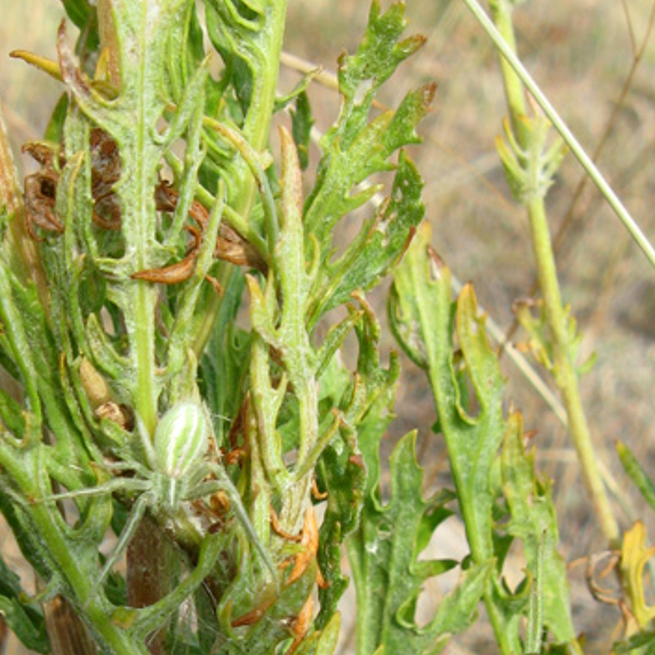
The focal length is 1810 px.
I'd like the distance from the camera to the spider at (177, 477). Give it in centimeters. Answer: about 15 centimetres
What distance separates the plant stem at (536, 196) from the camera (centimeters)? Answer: about 22 centimetres
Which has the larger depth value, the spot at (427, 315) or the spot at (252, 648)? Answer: the spot at (427, 315)
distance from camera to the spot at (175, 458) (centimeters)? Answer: about 15 centimetres
